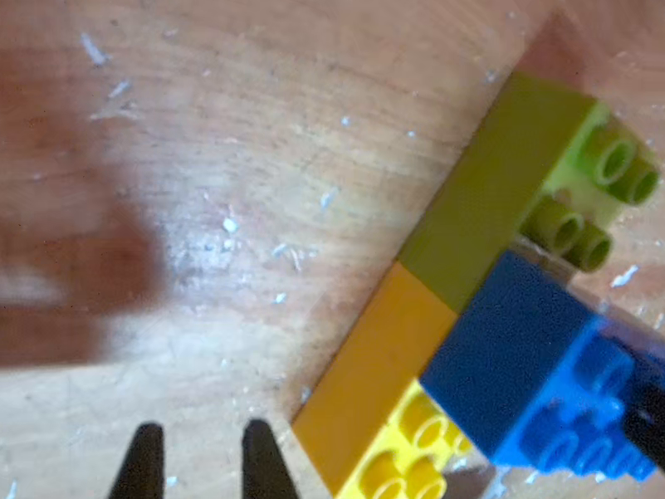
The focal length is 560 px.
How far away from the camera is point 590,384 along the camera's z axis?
125 millimetres

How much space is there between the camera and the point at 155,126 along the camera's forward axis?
0.09 metres

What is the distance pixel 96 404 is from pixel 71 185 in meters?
0.05

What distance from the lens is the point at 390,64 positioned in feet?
0.35

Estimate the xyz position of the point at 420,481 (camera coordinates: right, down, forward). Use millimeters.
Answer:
(18, 49, 151)

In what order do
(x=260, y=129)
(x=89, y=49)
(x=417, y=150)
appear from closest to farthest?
1. (x=89, y=49)
2. (x=260, y=129)
3. (x=417, y=150)

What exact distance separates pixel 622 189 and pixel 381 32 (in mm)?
66

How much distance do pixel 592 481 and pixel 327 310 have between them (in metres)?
0.22

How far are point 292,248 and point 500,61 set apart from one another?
0.06 meters

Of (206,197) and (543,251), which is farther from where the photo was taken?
(543,251)

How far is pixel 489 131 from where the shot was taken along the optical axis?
13.2cm

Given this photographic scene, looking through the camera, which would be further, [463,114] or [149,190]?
[463,114]

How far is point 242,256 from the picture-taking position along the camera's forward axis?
0.365 feet

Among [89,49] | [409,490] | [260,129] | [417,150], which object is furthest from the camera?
[409,490]

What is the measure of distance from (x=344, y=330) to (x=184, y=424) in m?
0.04

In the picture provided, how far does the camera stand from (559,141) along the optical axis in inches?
4.85

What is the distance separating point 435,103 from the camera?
0.12 metres

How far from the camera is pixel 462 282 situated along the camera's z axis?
0.430 ft

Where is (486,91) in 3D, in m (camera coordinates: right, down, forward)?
(0.032, -0.033, 0.128)

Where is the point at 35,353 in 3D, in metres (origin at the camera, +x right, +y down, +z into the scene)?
(-0.052, 0.018, 0.094)

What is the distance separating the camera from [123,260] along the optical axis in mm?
95
